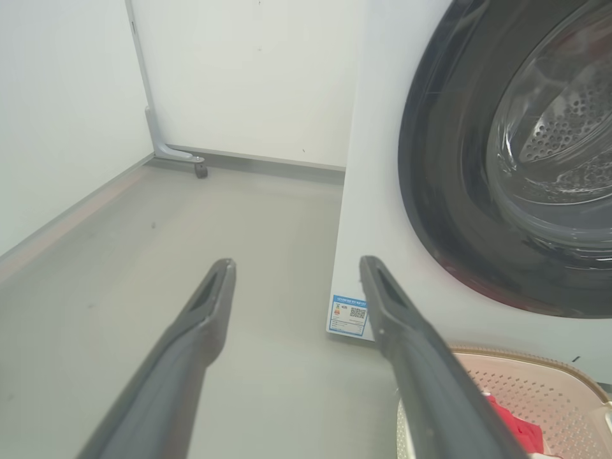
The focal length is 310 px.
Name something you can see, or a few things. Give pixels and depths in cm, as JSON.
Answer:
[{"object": "basket", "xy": [539, 386], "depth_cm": 47.8}]

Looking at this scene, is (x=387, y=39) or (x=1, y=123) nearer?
(x=387, y=39)

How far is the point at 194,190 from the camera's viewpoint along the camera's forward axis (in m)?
1.168

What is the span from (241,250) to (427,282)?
549 mm

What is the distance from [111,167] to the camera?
3.541 feet

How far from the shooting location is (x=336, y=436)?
0.509m

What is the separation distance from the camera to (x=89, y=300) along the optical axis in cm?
72.2

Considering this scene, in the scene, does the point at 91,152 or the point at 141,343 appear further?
the point at 91,152

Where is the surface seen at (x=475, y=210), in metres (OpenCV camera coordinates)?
(0.209, -0.023, 0.384)

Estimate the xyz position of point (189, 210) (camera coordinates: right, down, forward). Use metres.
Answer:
(-0.390, -0.064, 1.056)

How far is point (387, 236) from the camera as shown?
0.463 meters

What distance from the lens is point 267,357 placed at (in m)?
0.627

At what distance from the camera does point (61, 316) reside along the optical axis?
684mm

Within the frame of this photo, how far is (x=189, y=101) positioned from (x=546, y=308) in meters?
1.194

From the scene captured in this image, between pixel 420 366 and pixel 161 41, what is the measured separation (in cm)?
126.8

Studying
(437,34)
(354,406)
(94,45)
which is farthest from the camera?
(94,45)

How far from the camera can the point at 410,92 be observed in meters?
0.335

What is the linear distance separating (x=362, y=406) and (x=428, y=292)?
244mm
